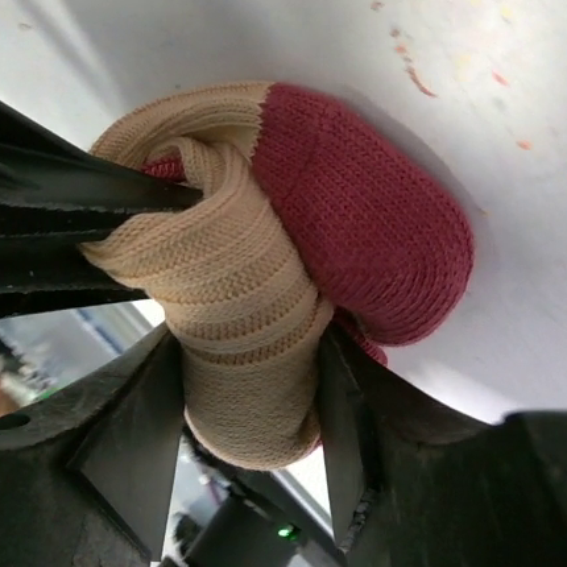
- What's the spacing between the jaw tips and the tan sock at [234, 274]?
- Around 0.045 meters, I'd say.
